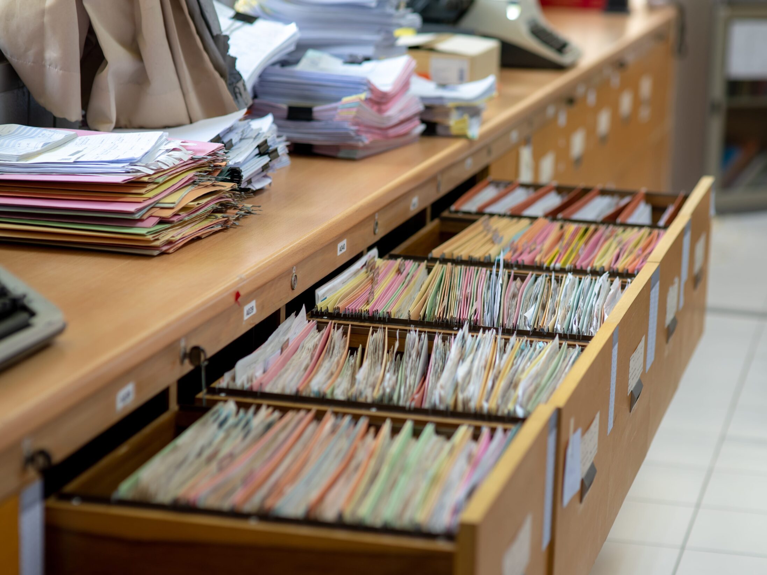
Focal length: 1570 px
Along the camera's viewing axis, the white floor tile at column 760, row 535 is 11.0 feet out.
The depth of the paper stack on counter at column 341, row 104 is 9.8 feet.
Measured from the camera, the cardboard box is 11.7 feet away.
